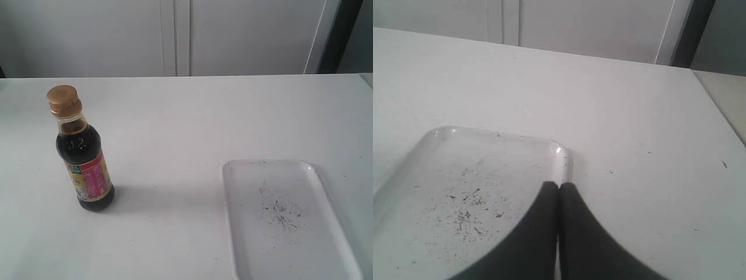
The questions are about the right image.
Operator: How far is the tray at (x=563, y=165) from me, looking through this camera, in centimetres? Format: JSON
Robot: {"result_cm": 36.6}
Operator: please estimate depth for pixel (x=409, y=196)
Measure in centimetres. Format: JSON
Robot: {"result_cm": 30.8}
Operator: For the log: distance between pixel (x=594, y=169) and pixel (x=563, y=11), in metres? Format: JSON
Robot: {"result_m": 0.684}
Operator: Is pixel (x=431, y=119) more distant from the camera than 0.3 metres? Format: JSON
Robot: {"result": true}
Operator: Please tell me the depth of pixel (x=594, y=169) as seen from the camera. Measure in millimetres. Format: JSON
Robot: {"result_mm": 371}
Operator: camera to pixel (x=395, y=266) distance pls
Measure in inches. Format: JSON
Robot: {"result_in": 9.7}
